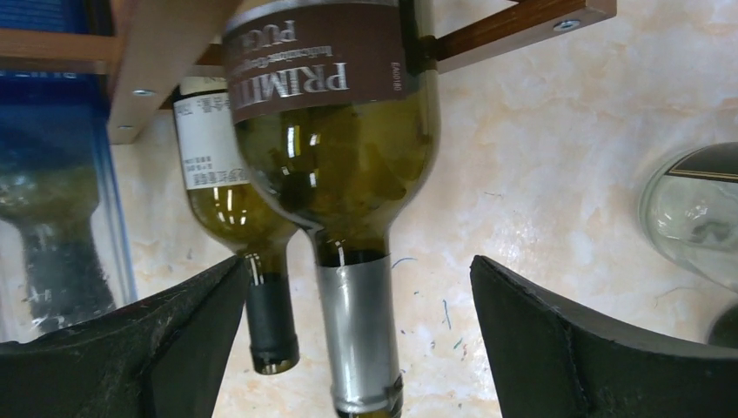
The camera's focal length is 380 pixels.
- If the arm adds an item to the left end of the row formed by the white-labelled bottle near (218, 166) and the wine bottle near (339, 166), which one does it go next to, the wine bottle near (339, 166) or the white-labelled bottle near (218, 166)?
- The white-labelled bottle.
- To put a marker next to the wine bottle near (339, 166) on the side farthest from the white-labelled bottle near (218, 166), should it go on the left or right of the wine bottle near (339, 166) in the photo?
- Right.
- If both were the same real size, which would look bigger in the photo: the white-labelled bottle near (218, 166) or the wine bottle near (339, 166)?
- The wine bottle.
